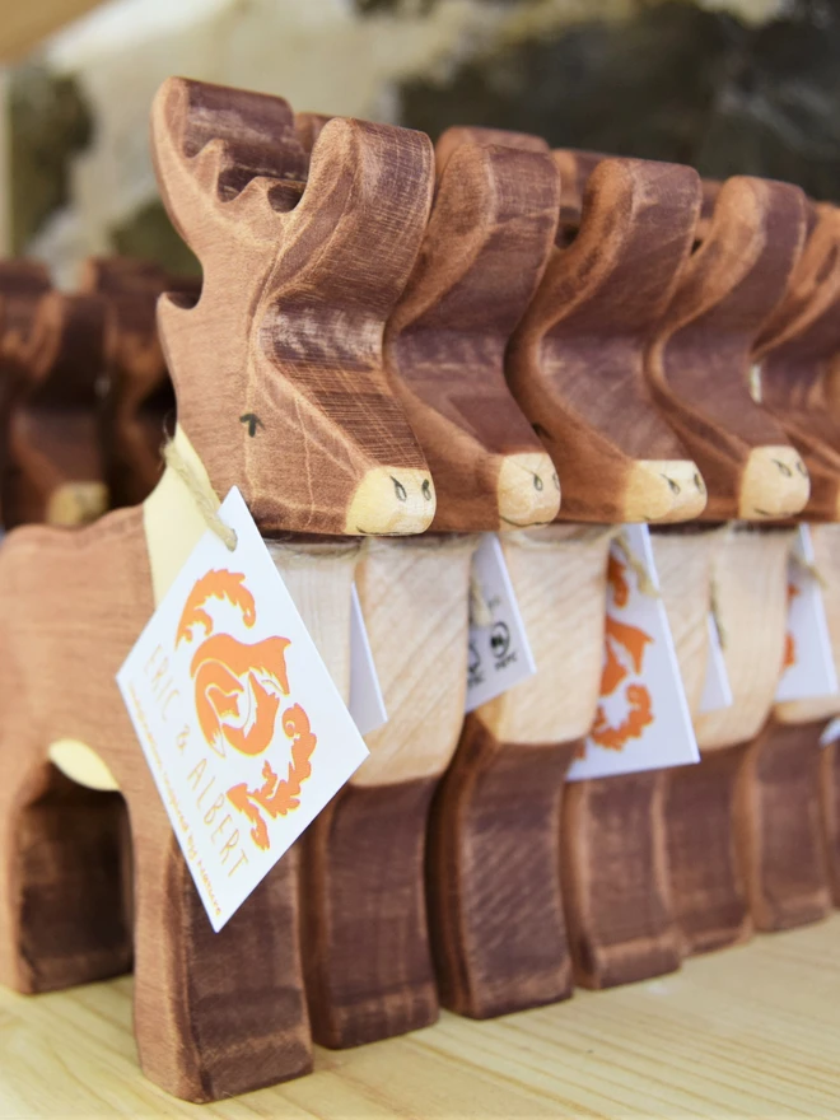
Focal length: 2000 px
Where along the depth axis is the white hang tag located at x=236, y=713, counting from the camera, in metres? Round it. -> 0.33 metres
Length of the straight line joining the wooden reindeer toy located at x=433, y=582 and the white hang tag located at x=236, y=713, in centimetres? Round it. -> 4 centimetres
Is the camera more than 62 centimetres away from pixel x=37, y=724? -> no
